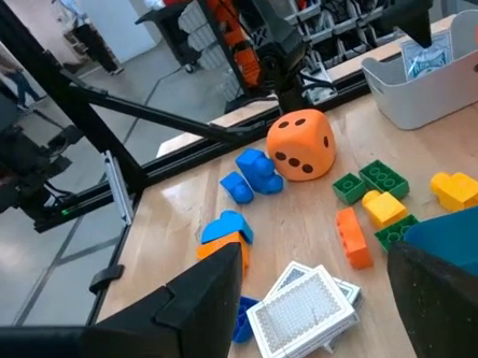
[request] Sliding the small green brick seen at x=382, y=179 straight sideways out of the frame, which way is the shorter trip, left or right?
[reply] right
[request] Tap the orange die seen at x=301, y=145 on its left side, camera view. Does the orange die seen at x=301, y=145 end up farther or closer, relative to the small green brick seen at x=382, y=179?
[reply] closer
